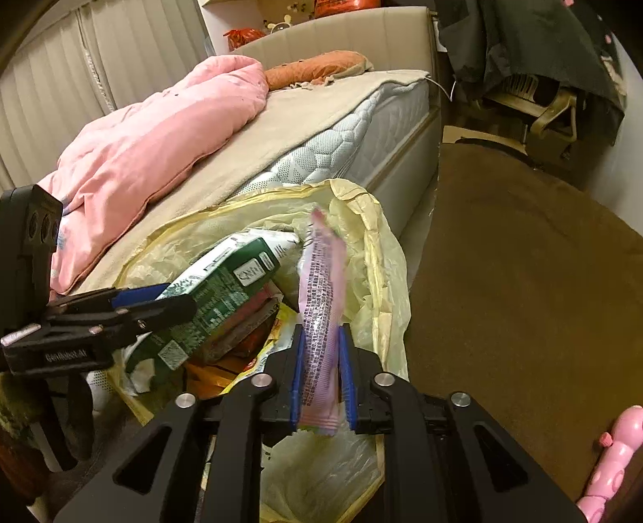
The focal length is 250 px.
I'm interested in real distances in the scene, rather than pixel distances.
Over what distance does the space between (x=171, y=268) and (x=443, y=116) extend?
4.164ft

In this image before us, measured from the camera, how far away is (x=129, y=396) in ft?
0.40

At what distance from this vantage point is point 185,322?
13.3 centimetres

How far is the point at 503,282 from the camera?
128 millimetres

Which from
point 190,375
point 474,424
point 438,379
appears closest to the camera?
point 474,424

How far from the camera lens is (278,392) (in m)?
0.07

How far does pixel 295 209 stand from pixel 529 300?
8.29 inches

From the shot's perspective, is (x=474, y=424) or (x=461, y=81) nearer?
(x=474, y=424)

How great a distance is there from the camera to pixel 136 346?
117 millimetres

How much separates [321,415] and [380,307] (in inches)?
2.31

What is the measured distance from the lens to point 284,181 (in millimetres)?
311

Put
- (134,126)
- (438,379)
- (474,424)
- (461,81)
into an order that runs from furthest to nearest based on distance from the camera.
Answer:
1. (461,81)
2. (134,126)
3. (438,379)
4. (474,424)

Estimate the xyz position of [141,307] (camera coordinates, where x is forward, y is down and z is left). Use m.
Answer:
(0.114, 0.025, 0.102)

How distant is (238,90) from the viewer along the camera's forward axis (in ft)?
1.56

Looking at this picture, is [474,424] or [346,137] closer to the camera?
[474,424]

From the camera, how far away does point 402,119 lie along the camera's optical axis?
1.963ft

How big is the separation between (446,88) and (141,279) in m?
1.20

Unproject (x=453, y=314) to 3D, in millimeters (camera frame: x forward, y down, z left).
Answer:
(124, 29, -74)

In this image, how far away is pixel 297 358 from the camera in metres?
0.09

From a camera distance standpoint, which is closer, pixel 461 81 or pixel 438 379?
pixel 438 379

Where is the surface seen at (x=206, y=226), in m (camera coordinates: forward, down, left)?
(0.234, -0.037, 0.117)

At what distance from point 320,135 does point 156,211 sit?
0.890 feet

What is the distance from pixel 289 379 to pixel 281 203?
196 mm
